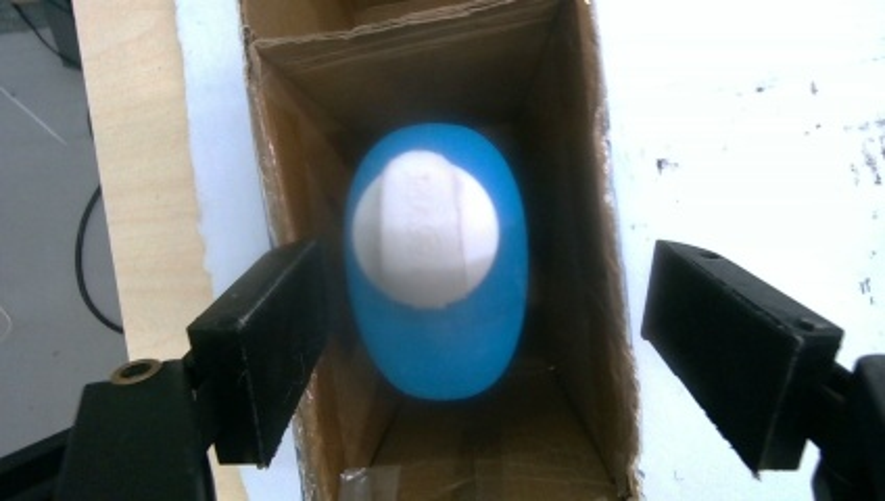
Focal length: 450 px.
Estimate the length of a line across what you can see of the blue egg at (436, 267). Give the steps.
Actual span ~ 7.9 cm
Endpoints: (436, 124), (436, 397)
Apparent span = 397 - 124 = 273 px
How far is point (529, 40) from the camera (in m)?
0.15
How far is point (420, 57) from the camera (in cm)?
15.1
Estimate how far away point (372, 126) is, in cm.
21.2
